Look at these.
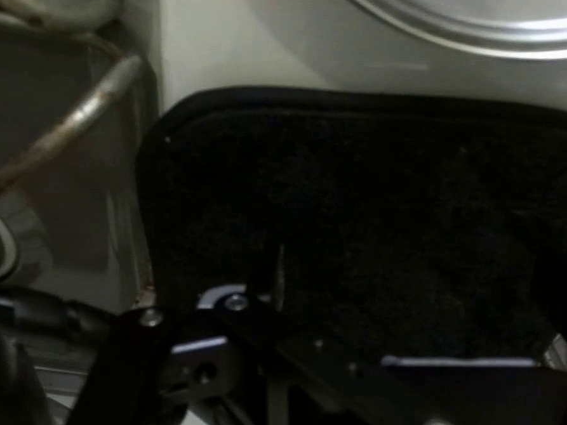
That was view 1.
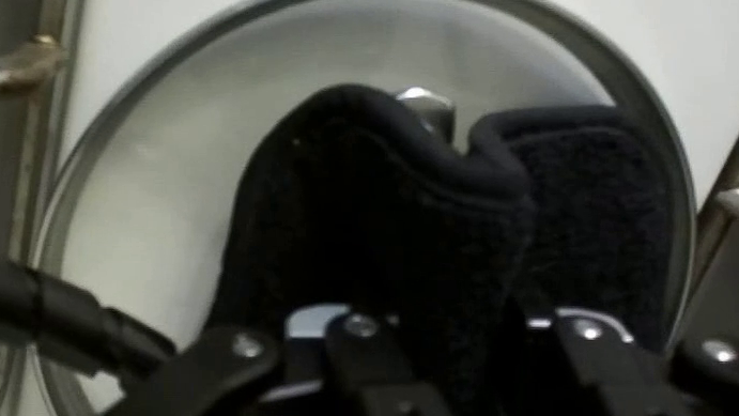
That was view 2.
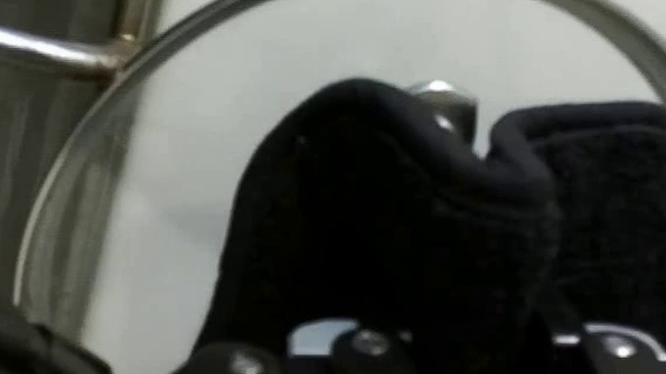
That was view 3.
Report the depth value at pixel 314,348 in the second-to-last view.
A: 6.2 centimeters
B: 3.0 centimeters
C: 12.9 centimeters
C
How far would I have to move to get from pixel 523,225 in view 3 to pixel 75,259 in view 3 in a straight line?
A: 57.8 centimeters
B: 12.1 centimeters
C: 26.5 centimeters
B
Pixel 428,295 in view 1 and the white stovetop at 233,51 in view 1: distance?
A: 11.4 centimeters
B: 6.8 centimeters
A
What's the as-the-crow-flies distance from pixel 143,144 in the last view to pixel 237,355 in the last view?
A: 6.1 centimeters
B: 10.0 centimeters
B
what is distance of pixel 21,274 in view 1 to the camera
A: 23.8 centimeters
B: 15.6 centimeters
A
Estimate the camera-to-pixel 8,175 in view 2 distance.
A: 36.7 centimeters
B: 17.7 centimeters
B
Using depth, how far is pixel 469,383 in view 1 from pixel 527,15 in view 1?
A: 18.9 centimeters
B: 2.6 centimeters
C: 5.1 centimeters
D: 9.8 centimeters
D
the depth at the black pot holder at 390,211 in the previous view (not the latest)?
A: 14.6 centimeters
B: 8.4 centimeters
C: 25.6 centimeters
A
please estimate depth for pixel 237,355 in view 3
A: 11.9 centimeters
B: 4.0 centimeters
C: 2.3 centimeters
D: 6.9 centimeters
A
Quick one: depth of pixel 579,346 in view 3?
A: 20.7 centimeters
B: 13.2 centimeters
B
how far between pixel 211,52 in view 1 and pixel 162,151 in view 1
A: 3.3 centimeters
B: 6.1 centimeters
A
